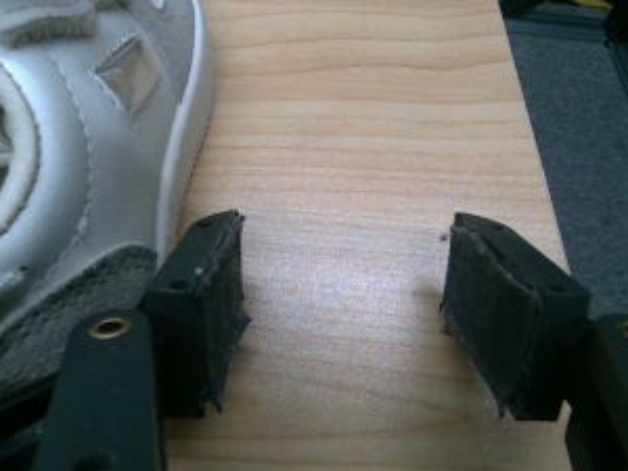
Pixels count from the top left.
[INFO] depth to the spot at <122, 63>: 8 cm
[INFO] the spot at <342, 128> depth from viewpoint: 14 cm
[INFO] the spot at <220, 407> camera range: 7 cm
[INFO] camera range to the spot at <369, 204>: 12 cm
